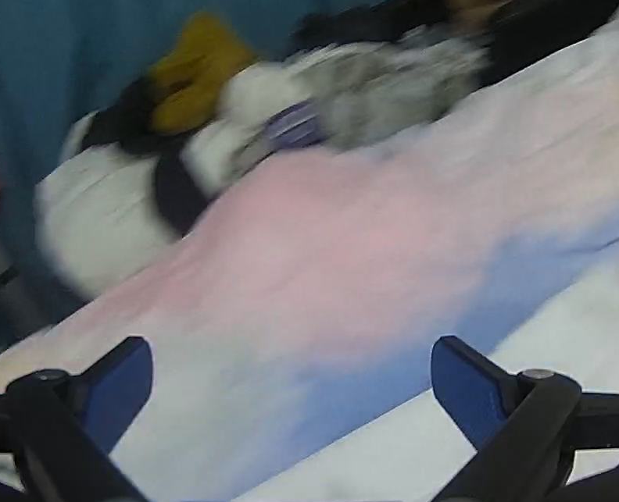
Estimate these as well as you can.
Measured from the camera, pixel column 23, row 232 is 58.7 inches away.
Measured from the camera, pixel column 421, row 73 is 43.9 inches away.
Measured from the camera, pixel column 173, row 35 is 56.8 inches away.
